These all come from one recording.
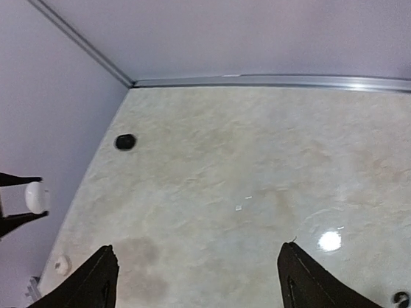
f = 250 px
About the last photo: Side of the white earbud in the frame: left.
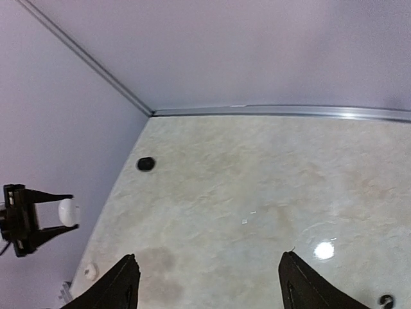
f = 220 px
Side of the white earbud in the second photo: left.
